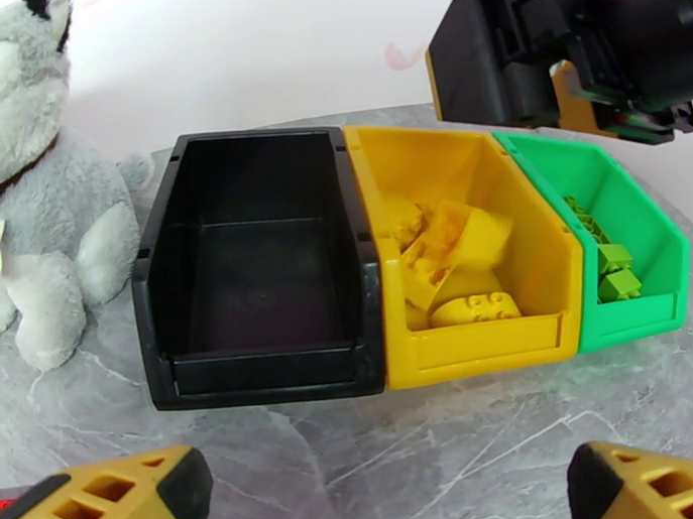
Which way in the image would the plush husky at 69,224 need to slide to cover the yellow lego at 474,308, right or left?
Right.
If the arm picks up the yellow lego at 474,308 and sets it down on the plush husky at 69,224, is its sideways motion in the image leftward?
Yes.
